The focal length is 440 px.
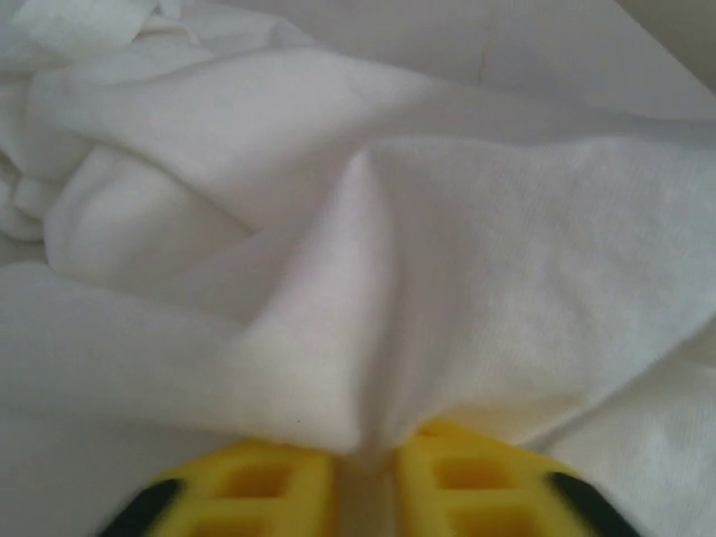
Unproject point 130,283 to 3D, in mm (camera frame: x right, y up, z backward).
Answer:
(-74, -5, -143)

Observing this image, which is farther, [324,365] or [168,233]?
[168,233]

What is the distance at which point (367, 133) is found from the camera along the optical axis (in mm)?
166

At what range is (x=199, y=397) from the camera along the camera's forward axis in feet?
0.28

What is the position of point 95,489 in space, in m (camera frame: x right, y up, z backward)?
(-0.092, -0.077, -0.152)

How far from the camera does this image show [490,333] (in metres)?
0.08

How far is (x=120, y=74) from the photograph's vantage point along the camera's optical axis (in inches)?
6.12

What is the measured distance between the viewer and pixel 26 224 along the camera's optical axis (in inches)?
6.99

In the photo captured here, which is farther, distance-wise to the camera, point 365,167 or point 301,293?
point 365,167

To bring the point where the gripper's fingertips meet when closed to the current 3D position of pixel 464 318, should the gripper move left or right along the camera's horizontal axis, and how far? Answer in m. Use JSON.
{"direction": "right", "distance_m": 0.019}

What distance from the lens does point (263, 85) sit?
0.522ft

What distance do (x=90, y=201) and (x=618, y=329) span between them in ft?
0.51

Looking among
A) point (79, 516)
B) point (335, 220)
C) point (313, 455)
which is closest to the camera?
point (313, 455)

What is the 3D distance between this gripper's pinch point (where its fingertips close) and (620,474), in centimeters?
5.8

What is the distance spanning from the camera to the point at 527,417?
0.288 ft

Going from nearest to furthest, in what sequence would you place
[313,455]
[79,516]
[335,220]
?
[313,455] < [335,220] < [79,516]

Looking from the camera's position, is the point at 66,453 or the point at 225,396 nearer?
the point at 225,396

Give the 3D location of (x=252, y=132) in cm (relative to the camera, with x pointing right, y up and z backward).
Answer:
(-3.8, 4.8, -15.6)

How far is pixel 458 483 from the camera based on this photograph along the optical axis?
2.86 inches

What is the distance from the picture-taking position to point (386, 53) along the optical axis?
299mm

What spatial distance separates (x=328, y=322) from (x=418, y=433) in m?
0.03

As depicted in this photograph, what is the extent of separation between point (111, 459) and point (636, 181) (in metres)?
0.18

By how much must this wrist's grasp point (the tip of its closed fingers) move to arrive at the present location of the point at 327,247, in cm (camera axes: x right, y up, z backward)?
(-0.8, 3.9, -0.2)

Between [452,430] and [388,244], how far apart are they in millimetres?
43

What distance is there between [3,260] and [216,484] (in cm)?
16.5

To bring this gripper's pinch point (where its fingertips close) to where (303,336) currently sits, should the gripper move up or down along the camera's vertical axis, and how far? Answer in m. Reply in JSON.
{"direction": "up", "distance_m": 0.022}

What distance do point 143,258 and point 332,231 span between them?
8.2cm
